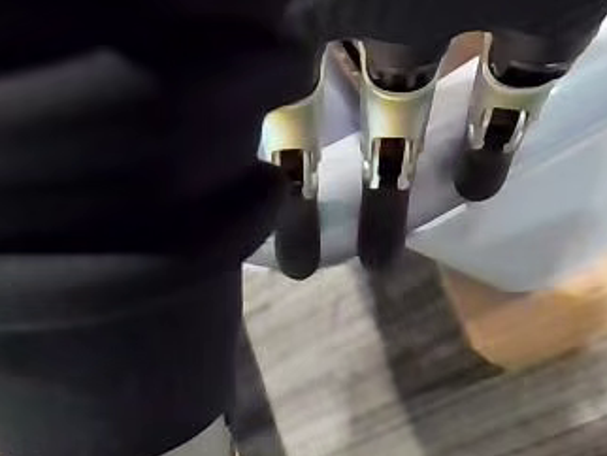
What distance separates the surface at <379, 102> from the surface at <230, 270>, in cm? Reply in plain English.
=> Going straight from the surface at <379, 102> to the surface at <230, 270> covers 9.1 cm.
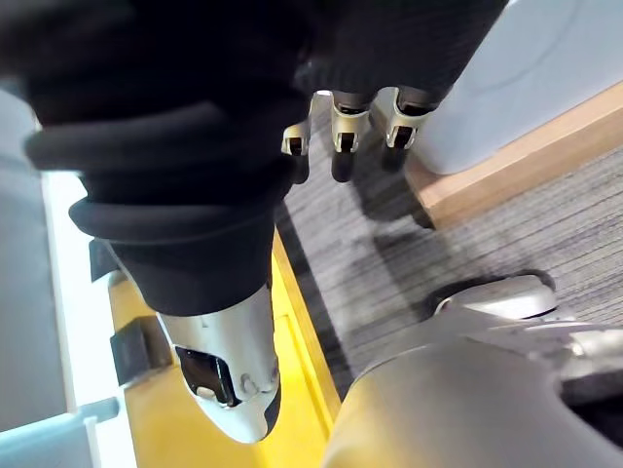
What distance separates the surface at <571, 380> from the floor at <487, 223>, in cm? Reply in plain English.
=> Going straight from the surface at <571, 380> to the floor at <487, 223> covers 56.6 cm.
